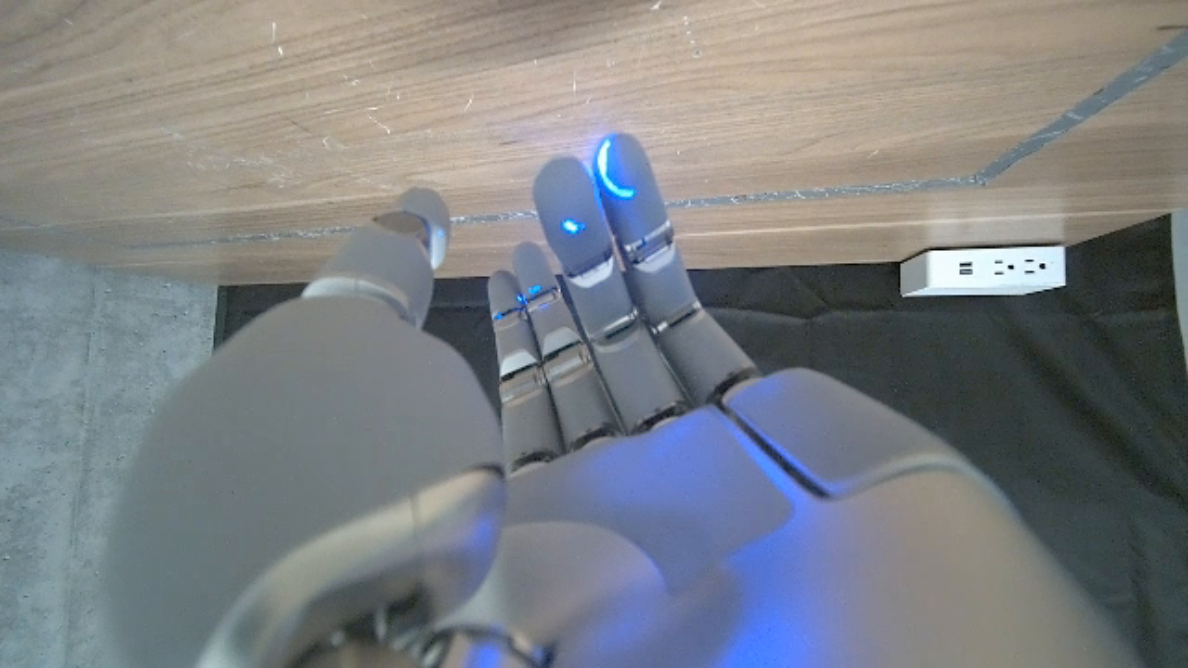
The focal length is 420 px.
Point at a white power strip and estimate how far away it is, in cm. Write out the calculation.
Location: (1021, 269)
Edges: (982, 250), (983, 294)
Size in the image = sqrt((983 - 982)^2 + (294 - 250)^2) = 44 px
Actual size: about 5.1 cm
Depth = focal length * actual size / size in the image = 420 * 5.1 / 44 = 48.7 cm
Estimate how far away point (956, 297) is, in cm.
56.1
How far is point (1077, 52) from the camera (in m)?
0.203
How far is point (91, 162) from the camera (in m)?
0.342
